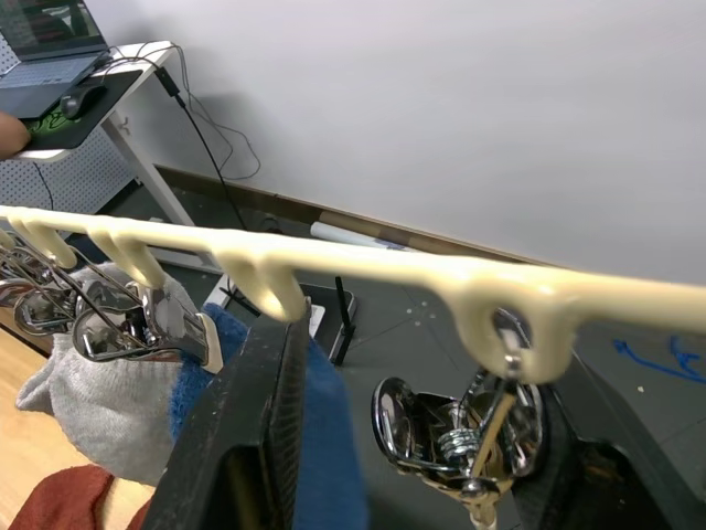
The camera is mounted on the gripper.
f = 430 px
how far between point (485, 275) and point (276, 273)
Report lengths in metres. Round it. About 0.03 metres.
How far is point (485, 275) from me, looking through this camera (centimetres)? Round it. Somewhere near 6 centimetres.
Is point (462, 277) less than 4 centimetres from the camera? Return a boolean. false
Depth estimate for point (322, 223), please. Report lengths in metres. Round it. Roughly 1.38 metres from the viewpoint.
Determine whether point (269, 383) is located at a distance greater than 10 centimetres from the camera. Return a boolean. false
